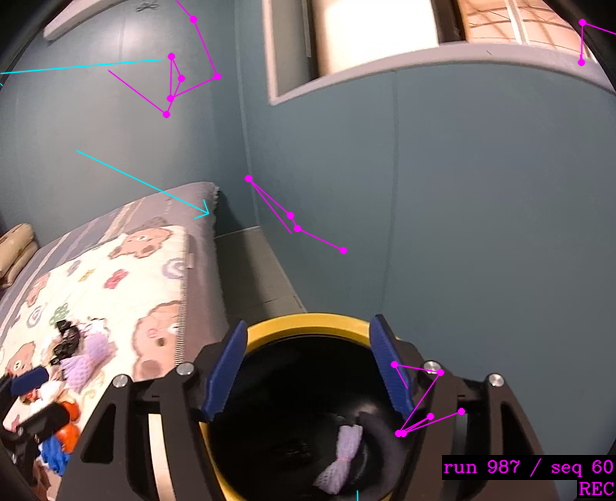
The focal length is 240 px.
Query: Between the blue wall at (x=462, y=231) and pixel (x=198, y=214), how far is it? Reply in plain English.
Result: Somewhere around 98.3 cm.
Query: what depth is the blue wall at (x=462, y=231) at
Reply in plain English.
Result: The blue wall at (x=462, y=231) sits about 22.8 cm away.
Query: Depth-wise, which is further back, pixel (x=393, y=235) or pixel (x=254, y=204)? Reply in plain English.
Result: Pixel (x=254, y=204).
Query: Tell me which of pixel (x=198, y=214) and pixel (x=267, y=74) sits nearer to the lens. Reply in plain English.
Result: Pixel (x=267, y=74), I think.
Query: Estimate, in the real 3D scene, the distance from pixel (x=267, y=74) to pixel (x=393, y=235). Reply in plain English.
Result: Around 81.4 cm.
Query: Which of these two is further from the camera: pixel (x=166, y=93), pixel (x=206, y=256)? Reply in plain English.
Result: My answer is pixel (x=166, y=93).
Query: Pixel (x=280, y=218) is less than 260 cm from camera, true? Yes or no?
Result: Yes.
